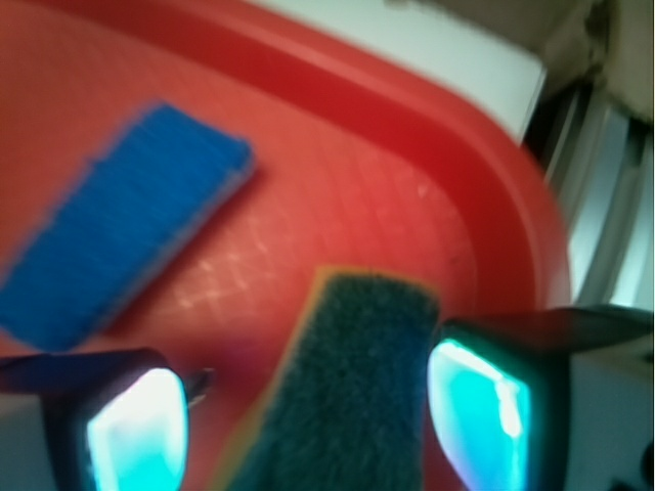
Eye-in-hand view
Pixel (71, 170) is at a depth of 98 millimetres.
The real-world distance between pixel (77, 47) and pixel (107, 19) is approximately 14 millimetres.
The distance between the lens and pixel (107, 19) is 101 millimetres.
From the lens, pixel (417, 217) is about 98 millimetres away.
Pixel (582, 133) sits 102 millimetres from the camera.
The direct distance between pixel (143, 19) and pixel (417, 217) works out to 102 millimetres.
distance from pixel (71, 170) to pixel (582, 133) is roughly 162 millimetres
